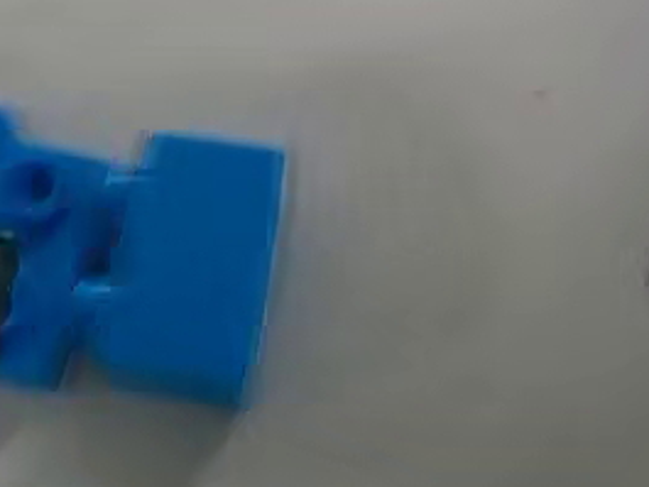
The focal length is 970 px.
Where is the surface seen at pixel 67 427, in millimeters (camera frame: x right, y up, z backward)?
(-33, -23, -122)

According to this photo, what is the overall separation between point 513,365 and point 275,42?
0.06m

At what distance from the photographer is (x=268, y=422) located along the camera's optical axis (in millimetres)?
124

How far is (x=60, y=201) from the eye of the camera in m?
0.13

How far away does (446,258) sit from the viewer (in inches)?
5.22

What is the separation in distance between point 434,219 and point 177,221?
3.6 cm

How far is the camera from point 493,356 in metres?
0.13

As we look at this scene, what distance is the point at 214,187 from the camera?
128 mm

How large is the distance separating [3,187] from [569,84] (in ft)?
0.27

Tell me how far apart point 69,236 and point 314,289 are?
0.03 metres

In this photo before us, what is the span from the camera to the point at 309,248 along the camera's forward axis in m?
0.13

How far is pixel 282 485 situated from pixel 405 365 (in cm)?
2.2

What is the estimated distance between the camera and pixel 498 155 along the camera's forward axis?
0.459 ft

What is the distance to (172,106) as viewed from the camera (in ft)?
0.47

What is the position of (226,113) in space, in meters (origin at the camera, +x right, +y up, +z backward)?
(-0.015, 0.019, -0.142)

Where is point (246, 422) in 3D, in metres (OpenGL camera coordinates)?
(-0.010, -0.023, -0.124)

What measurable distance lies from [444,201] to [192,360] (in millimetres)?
42

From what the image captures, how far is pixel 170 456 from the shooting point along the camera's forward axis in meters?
0.12
